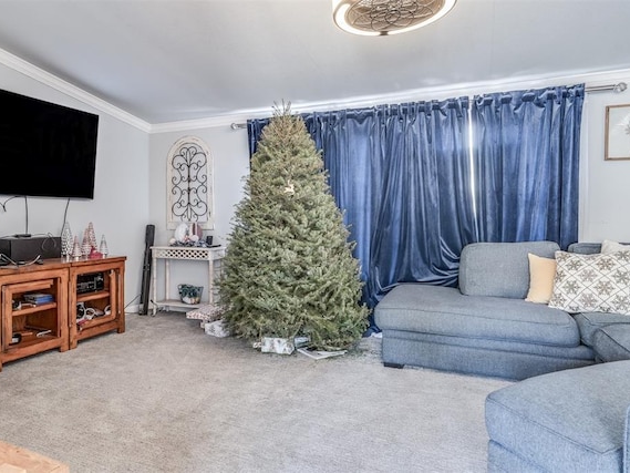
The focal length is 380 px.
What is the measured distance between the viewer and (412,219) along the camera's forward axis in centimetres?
341

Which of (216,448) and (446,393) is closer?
(216,448)

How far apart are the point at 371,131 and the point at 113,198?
109 inches

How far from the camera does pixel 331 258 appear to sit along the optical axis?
291 cm

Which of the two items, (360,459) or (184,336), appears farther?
(184,336)

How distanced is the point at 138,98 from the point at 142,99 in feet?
0.11

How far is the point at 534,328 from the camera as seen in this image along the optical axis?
2280 millimetres

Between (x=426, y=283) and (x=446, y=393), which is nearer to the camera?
(x=446, y=393)

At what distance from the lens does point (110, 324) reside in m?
3.34

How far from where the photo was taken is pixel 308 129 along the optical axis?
3732 millimetres

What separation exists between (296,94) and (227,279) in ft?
6.01

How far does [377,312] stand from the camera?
8.67ft

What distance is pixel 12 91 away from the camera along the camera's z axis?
2948 mm

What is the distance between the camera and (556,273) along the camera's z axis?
2.61m

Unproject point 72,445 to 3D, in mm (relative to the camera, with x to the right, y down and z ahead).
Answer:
(-1076, 928, 1661)

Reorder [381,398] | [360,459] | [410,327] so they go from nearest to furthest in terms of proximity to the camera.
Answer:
1. [360,459]
2. [381,398]
3. [410,327]

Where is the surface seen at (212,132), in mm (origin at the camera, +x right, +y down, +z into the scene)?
(-1160, -1170, 4240)

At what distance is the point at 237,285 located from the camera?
295 centimetres

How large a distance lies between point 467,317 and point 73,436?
2232mm

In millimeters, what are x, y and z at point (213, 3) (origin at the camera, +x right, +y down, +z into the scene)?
(-587, -1338, 2171)

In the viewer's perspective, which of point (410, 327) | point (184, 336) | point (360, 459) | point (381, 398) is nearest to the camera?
point (360, 459)

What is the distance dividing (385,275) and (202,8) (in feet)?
8.19

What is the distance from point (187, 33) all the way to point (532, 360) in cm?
302
